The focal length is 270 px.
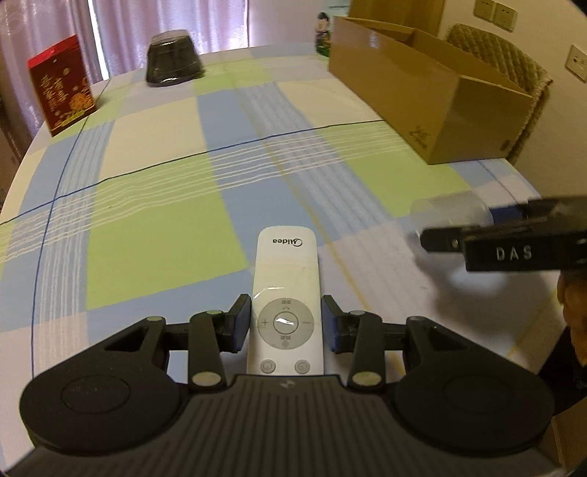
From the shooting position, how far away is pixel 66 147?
31.8 centimetres

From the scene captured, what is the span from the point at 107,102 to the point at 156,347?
0.546 meters

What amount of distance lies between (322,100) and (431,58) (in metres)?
0.199

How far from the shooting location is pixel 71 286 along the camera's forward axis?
187mm

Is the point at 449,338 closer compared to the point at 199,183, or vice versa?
the point at 449,338

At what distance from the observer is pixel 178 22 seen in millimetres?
1008

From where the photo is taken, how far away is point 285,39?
1195 millimetres

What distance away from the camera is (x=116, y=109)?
1.269 feet

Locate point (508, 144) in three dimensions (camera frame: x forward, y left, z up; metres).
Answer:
(0.322, -0.363, 0.147)

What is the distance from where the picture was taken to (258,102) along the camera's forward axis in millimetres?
386

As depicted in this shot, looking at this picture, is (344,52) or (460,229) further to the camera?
(344,52)

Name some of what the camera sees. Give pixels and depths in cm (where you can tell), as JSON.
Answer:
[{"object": "red box", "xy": [61, 86]}, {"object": "white remote control", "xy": [286, 297], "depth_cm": 15.3}]

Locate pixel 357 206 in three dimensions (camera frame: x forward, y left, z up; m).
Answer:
(0.259, -0.068, 0.027)

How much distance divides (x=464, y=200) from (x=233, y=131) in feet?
0.918

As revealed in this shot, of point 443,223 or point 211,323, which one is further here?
point 443,223

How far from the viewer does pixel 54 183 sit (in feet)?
0.881

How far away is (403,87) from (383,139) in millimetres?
80

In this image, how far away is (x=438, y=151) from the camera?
0.295m
